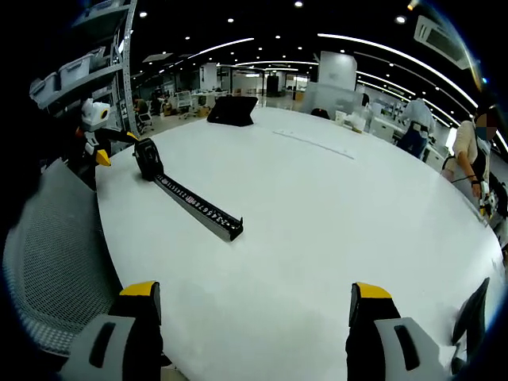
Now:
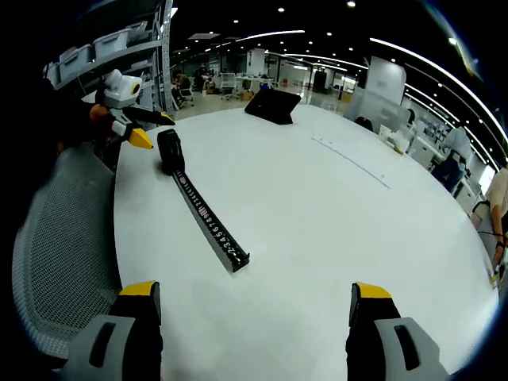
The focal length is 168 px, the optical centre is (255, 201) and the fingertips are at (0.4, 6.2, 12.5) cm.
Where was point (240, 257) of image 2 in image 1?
[234, 225]
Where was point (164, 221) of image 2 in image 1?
[154, 216]
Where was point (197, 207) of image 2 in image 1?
[183, 198]
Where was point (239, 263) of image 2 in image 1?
[234, 230]
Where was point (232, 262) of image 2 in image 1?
[228, 230]
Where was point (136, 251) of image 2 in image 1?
[129, 247]
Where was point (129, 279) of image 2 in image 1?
[126, 274]
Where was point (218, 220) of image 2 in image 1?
[207, 202]
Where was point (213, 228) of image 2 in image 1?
[203, 210]
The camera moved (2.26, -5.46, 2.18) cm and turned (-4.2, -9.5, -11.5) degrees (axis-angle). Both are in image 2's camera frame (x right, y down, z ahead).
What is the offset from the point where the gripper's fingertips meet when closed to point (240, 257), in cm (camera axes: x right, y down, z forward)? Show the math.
In image 1: (234, 225)
Lens distortion: small
Without the rotation = (234, 225) rotated by (4.2, 9.5, 11.5) degrees = (259, 211)
Parallax in y = 211 - 257 = -46 px
Pixels from centre = 211 - 201 = 10 px
Depth = (focal length * move down - pixels from centre * move ahead) / parallax = (168 * (-5.46) - 10 * 2.18) / (-46) = (-917.28 - 21.8) / (-46) = -939.08 / (-46) = 20.4 cm
Right of the camera ≈ -1.9 cm
Down from the camera ≈ 7.1 cm
Offset = (right, down, depth) - fingertips = (-1.9, 7.1, 20.4) - (0.4, 6.2, 12.5) = (-2.3, 0.9, 7.9) cm
Between the fingers? no
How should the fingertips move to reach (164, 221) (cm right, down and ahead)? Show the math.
In image 1: (154, 216)
Lens distortion: too large to triangulate
Depth by eye ≈ 23.9 cm
Right of the camera ≈ -14.5 cm
Down from the camera ≈ 3.3 cm
Offset = (right, down, depth) - fingertips = (-14.5, 3.3, 23.9) - (0.4, 6.2, 12.5) = (-14.9, -2.9, 11.4) cm
Between the fingers? no
